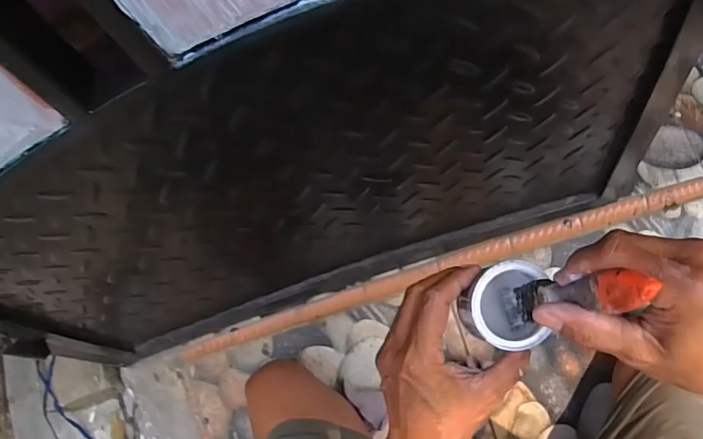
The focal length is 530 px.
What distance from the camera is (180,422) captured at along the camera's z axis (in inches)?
29.90

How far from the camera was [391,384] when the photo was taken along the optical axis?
0.33 meters

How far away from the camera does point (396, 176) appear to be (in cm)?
46.6

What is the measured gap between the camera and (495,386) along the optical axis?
1.052ft

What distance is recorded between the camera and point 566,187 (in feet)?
1.87

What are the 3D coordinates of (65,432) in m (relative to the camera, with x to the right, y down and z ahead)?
(-0.611, 0.384, 0.904)

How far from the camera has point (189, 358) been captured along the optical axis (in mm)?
730

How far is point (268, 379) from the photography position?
2.054 feet

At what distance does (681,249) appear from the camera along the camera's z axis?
8.40 inches

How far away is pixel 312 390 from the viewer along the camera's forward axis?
24.89 inches
